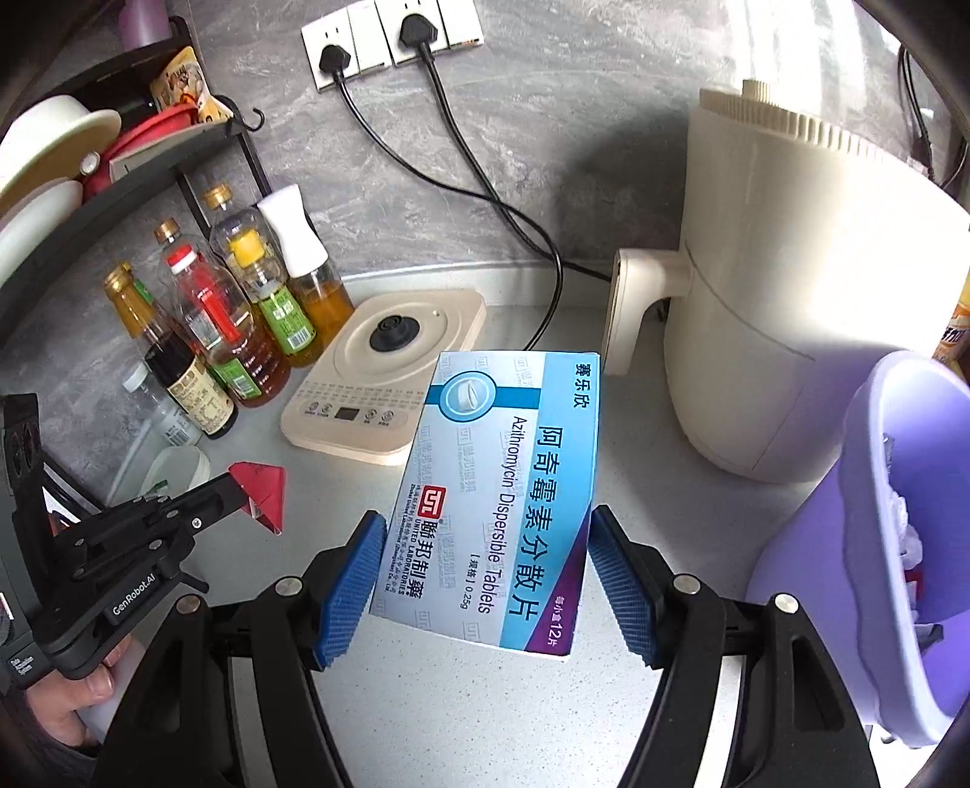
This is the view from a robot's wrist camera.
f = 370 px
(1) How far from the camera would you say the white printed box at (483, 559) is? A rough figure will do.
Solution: 4 inches
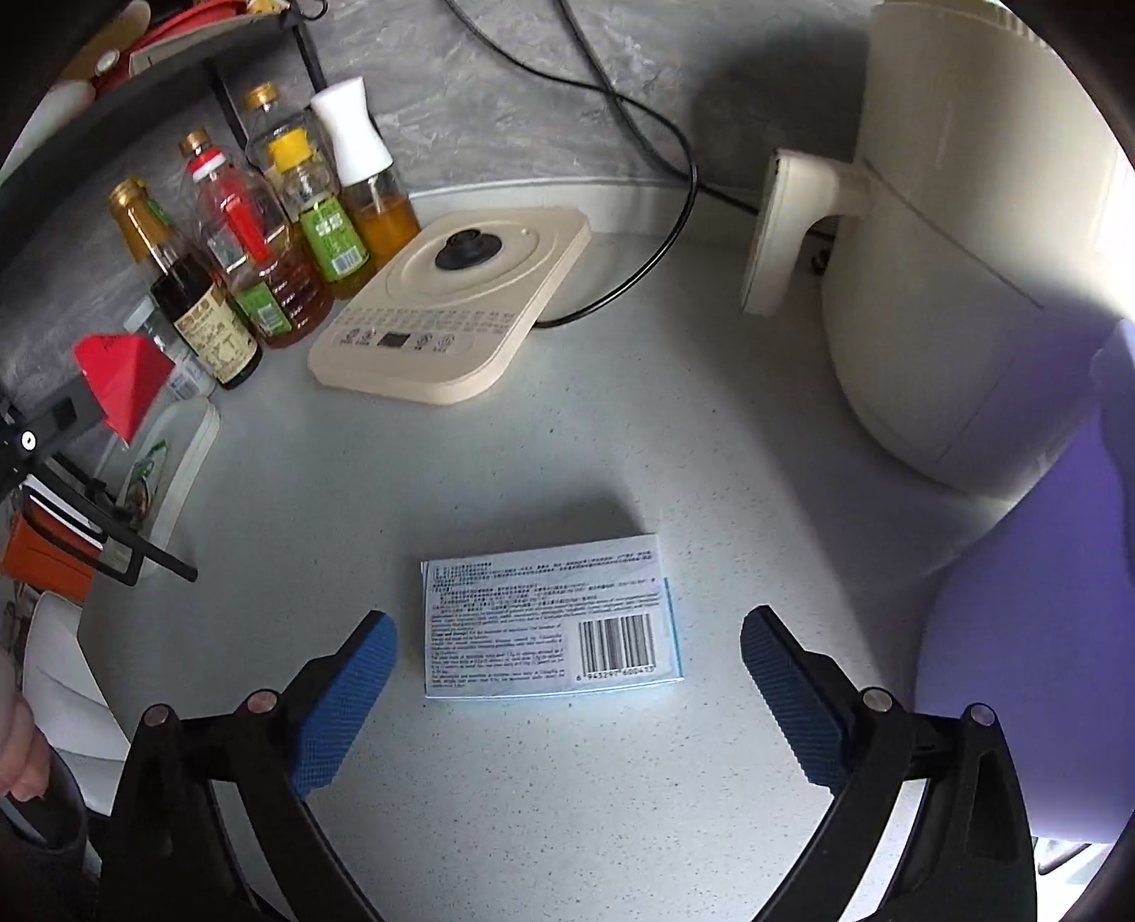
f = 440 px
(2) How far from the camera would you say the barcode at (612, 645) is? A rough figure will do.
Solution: 6 inches
